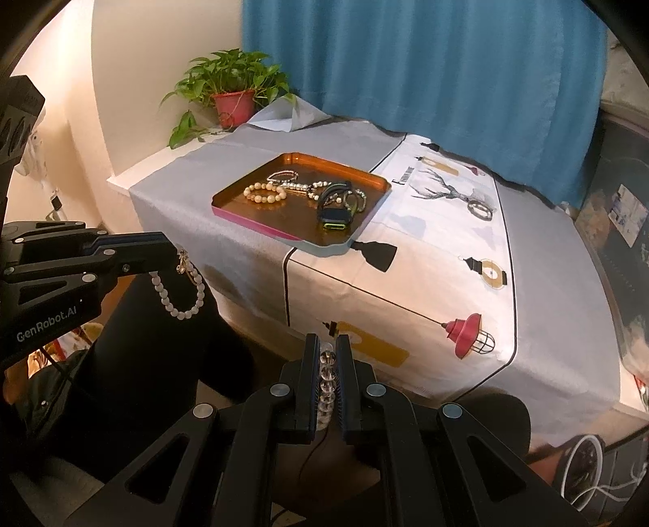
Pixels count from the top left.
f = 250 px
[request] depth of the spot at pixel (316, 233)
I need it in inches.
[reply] Looks like 13.9 in.
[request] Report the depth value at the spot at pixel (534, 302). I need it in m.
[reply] It's 0.289 m away.
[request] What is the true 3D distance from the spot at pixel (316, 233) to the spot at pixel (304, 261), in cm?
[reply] Looks like 5.8 cm.
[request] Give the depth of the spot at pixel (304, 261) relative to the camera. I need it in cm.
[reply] About 31.5 cm.
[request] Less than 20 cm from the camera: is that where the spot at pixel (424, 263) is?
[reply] No
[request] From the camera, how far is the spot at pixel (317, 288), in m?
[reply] The spot at pixel (317, 288) sits about 0.318 m away.
